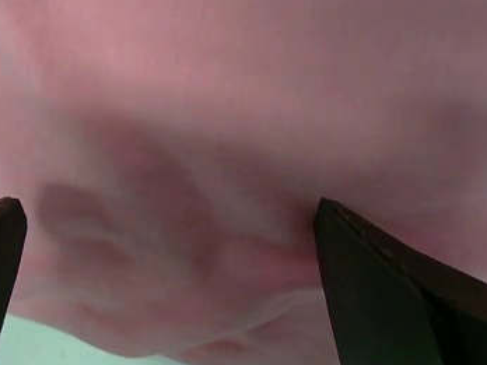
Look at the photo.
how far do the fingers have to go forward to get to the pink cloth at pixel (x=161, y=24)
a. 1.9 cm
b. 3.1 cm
b.
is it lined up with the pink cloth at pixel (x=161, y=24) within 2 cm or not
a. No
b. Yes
a.
